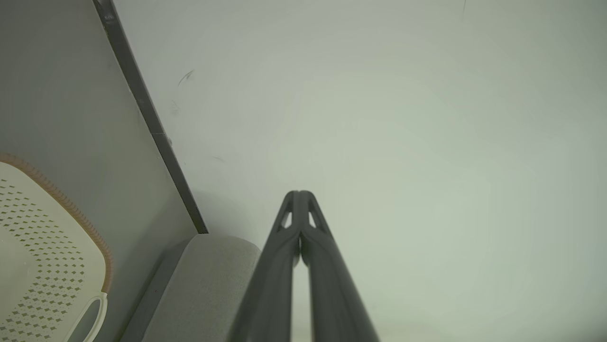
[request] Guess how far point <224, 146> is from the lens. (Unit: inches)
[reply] Roughly 24.3 inches.
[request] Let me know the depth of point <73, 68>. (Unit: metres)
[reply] Approximately 0.412 metres.
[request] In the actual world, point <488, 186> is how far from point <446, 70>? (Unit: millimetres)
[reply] Just about 336 millimetres.
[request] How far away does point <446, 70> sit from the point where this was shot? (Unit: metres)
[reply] The camera is 0.474 metres from point <446, 70>.
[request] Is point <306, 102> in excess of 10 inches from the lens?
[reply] yes
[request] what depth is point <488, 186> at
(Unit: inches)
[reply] Looks like 23.5 inches.
